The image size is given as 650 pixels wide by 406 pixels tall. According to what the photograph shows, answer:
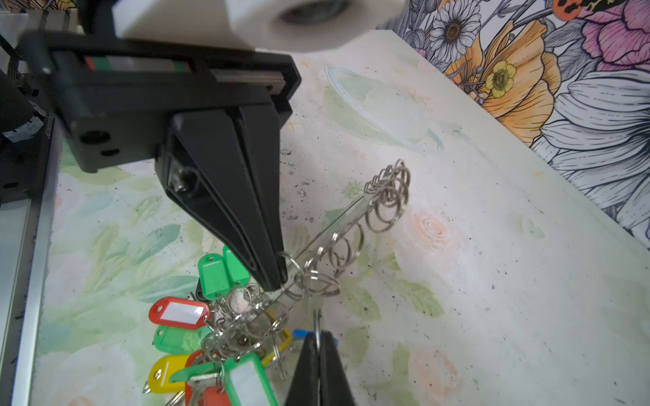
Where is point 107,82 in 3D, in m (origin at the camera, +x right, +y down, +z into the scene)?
(-0.067, -0.040, 0.073)

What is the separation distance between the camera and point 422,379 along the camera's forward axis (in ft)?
0.66

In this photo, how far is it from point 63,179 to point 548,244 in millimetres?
598

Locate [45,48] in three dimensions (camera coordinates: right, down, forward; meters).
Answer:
(-0.079, -0.045, 0.066)

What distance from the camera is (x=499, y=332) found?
9.28 inches

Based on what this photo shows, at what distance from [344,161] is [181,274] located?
9.32 inches

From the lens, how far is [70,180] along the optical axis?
0.792 ft

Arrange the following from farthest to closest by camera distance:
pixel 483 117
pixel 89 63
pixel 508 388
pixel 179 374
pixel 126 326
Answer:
pixel 483 117 > pixel 508 388 > pixel 126 326 > pixel 179 374 > pixel 89 63

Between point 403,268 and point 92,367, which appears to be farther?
point 403,268

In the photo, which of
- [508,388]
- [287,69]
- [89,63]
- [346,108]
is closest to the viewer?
[89,63]

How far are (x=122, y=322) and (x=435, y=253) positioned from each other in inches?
12.39

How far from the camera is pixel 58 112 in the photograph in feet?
0.23

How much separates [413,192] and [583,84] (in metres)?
0.37

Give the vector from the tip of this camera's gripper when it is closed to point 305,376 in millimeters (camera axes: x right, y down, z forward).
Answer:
(-3, -7, -28)

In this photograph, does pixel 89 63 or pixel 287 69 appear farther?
pixel 287 69

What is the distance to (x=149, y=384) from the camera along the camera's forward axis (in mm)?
165

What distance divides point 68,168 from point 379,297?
1.172 ft

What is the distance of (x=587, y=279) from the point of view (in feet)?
0.97

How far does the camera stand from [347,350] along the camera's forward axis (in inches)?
7.96

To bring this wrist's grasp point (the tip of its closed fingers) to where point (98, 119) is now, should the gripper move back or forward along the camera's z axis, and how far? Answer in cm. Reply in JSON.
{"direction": "back", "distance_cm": 2.5}

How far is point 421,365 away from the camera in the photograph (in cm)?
20.7

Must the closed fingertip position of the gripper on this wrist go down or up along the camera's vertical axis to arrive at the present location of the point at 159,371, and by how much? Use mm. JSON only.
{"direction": "down", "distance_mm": 56}

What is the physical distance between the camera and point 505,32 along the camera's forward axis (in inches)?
18.26

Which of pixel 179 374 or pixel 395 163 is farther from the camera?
pixel 395 163

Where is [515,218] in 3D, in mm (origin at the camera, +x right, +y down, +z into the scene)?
(286, 4, 330)

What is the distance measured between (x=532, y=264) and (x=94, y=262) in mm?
483

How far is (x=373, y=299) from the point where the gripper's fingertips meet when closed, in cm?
15.1
